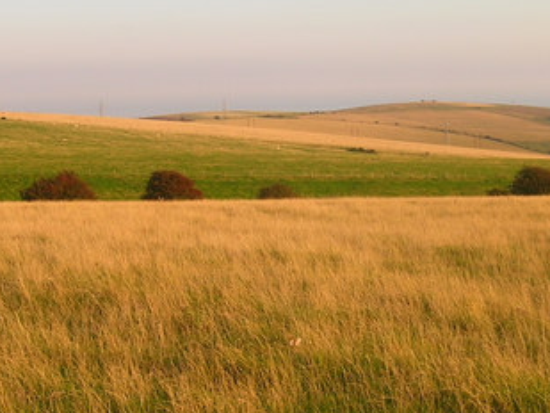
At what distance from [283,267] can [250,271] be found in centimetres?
50

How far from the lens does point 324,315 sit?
21.4ft

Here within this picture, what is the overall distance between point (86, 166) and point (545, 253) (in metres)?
45.1

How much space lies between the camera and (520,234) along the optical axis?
539 inches

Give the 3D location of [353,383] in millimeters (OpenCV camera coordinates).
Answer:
(527, 1180, 4630)

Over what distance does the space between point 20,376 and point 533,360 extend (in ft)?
12.2

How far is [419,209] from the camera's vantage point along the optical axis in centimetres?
2209

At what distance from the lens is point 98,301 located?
7.49m

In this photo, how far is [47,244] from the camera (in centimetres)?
1188

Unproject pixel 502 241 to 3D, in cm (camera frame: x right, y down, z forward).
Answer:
(410, 63, 1225)

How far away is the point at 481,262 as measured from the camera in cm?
989

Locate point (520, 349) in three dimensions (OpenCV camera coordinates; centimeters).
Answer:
(192, 112, 532)

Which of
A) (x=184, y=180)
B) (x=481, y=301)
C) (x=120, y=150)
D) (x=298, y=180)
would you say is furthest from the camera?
(x=120, y=150)

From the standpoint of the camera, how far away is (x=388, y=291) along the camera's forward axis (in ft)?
25.3

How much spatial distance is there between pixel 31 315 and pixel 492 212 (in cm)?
1613

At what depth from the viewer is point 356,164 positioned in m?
60.0

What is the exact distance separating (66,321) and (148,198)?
2704 cm

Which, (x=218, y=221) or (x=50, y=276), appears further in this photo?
(x=218, y=221)

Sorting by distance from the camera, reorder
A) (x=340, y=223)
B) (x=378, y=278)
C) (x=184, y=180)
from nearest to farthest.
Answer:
(x=378, y=278), (x=340, y=223), (x=184, y=180)

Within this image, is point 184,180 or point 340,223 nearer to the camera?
point 340,223

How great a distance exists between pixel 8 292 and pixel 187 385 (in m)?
4.10

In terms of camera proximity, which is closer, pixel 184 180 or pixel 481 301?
pixel 481 301

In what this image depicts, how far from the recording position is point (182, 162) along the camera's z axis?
5629 centimetres
